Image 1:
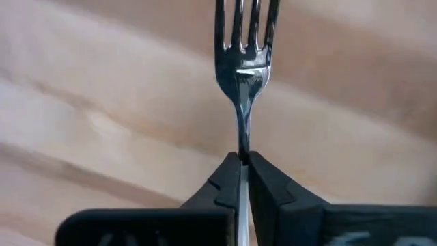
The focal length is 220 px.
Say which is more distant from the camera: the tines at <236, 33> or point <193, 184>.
point <193, 184>
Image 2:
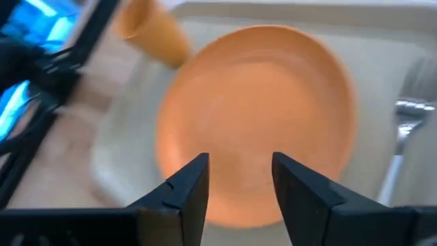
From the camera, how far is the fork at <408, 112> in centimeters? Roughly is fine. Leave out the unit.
22
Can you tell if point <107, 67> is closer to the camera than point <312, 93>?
no
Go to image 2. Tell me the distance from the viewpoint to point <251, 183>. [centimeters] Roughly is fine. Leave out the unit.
26
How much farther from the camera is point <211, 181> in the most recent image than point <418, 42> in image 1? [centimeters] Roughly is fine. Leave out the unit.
17
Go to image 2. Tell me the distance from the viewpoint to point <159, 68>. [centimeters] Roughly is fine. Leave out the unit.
41
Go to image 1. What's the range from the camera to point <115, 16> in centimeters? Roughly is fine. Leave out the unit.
12
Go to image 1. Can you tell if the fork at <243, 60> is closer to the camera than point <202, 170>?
yes
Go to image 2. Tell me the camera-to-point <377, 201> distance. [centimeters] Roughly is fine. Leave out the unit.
21
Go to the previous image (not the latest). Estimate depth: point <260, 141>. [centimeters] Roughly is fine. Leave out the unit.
13
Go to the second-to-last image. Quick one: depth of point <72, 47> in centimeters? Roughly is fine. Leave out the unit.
12
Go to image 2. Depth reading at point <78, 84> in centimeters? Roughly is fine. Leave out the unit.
53
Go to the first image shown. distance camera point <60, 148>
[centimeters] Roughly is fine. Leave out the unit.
14
